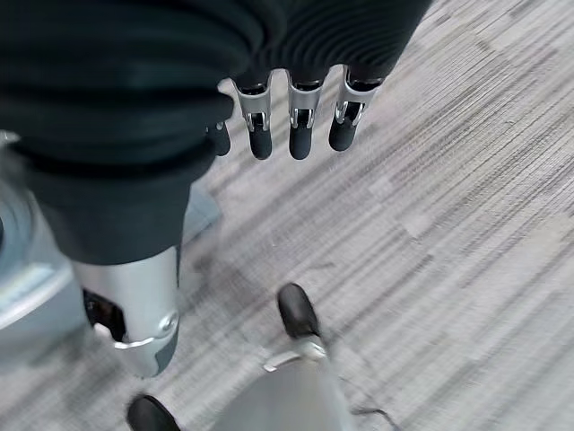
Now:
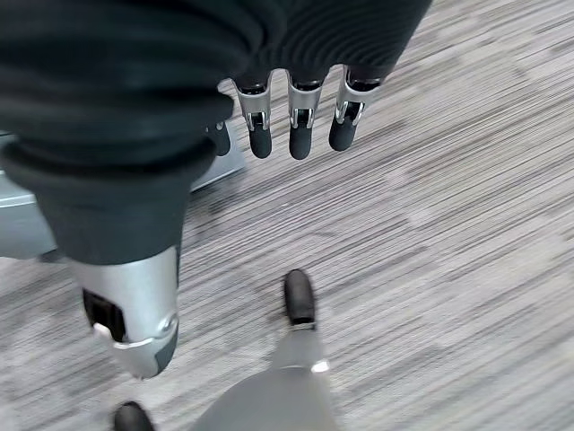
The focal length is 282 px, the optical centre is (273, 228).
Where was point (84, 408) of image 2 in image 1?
out of view
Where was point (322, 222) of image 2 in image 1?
[315, 253]
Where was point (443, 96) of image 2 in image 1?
[409, 91]
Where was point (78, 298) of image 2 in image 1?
[76, 398]
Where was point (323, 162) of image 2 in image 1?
[302, 188]
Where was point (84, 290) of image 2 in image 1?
on the gripper
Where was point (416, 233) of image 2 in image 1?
[417, 242]
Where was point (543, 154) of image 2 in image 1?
[527, 129]
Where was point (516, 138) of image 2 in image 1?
[495, 118]
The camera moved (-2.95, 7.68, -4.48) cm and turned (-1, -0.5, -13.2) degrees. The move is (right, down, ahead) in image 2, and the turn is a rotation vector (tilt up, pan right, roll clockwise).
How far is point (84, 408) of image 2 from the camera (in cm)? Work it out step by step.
Match in image 1: out of view, so can't triangulate
Depth by eye: about 55.8 cm
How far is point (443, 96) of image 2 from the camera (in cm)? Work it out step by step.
Match in image 1: (409, 91)
Lens distortion: small
With the camera's turn undone = (409, 91) rotated by (1, 0.5, 13.2) degrees = (442, 120)
Shift in y = 120 - 96 = 24 px
Pixels from centre = 120 - 228 = -108 px
Depth = (focal length * move down - pixels from centre * move ahead) / shift = (282 * 7.68 - (-108) * (-4.48)) / 24 = (2165.76 - 483.84) / 24 = 1681.92 / 24 = 70.1 cm
